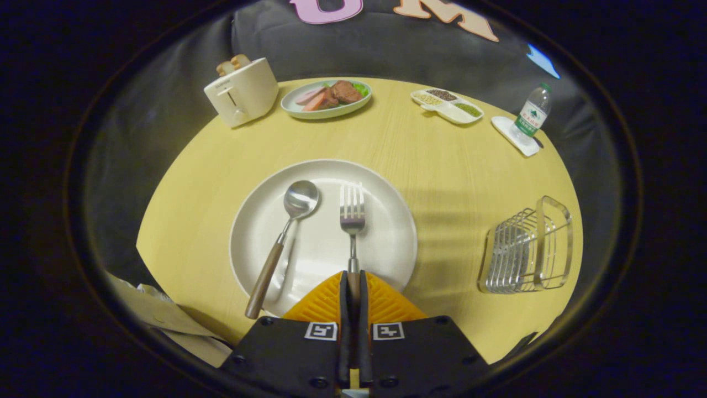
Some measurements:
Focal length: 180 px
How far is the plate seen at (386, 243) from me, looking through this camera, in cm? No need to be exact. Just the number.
20
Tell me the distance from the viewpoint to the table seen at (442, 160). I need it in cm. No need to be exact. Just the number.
26
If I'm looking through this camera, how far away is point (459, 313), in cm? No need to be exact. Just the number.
16
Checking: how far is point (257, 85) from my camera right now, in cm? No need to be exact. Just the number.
27
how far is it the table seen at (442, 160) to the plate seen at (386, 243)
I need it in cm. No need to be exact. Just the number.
18
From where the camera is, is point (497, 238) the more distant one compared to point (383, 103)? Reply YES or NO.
NO
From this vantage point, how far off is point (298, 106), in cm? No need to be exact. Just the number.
36
